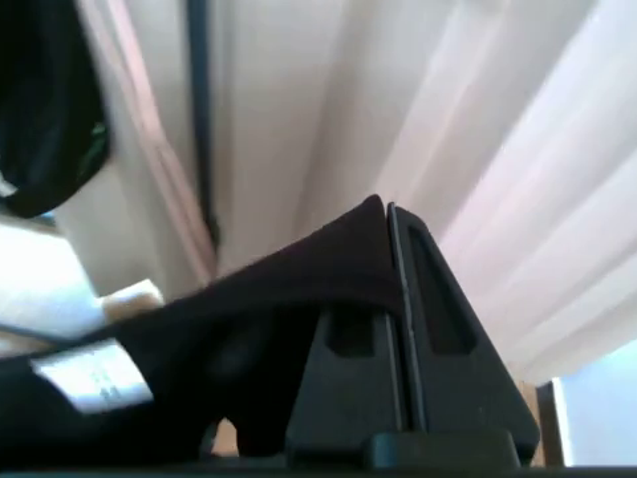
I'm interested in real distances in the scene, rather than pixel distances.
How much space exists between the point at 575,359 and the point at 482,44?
895mm

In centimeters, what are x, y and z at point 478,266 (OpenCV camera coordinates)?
(34.9, 5.9, 90.9)

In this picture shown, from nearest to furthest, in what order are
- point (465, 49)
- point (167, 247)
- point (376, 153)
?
point (465, 49)
point (376, 153)
point (167, 247)

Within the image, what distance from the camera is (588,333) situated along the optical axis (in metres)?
1.00

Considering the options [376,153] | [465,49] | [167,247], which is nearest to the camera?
[465,49]

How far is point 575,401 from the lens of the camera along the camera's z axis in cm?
101.2

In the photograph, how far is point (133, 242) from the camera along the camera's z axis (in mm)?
993

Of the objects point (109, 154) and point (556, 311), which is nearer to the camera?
point (109, 154)

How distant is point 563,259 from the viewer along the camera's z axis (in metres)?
0.84

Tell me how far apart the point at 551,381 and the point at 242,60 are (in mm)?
1104

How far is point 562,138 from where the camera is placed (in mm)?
576

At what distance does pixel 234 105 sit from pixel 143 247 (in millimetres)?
524

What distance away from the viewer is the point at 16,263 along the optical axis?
1192 mm

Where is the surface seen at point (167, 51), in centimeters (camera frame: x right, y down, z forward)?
(-18.9, -23.7, 55.3)

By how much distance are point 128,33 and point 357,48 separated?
0.29 metres

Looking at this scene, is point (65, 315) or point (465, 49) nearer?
point (465, 49)

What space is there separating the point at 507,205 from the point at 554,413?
70.7cm

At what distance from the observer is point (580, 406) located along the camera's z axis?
99.0 centimetres

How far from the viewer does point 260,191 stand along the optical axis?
2.604 ft

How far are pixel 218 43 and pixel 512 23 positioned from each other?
1.146ft

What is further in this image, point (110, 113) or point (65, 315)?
point (65, 315)

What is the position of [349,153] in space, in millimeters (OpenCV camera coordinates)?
(50, -133, 665)

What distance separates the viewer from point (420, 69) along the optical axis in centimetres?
52.3
